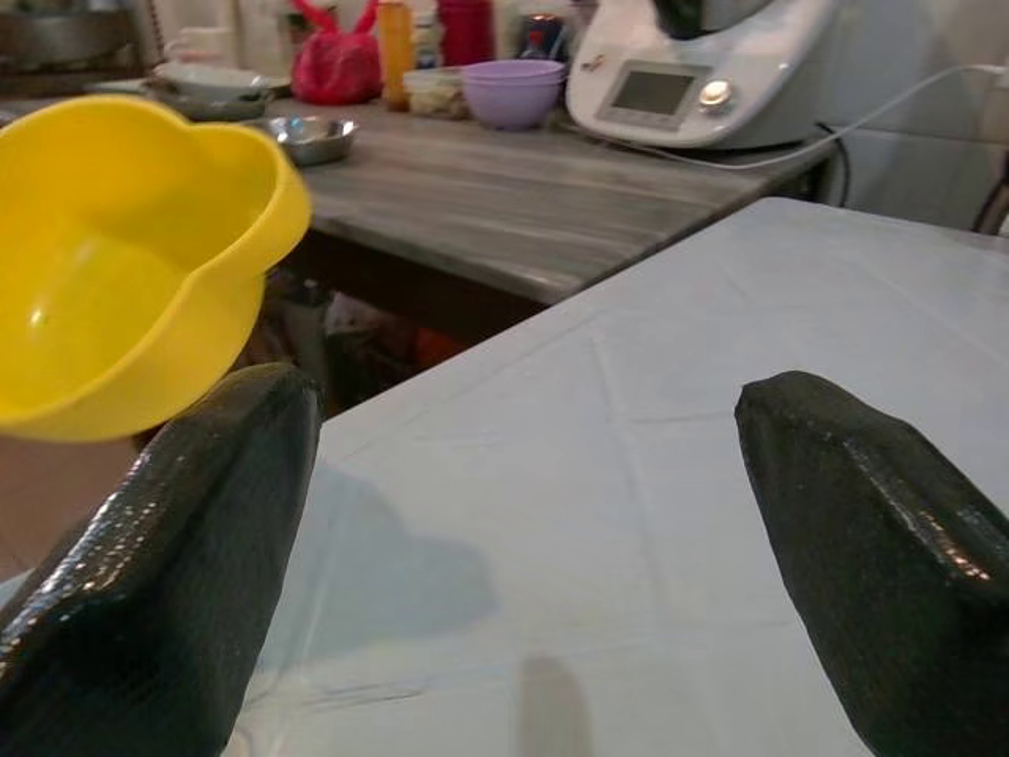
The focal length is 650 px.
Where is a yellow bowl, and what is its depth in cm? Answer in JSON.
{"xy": [145, 220], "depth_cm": 23.0}
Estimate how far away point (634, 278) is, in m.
0.443
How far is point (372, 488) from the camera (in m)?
0.244
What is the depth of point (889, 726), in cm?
6.7
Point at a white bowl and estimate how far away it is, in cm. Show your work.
Position in the image: (208, 82)
Opposite edges: (155, 75), (263, 90)
Size in the image = sqrt((263 - 155)^2 + (90 - 75)^2) = 109 px
Real size ≈ 15.0 cm
Depth = focal length * real size / size in the image = 650 * 15.0 / 109 = 89.4 cm
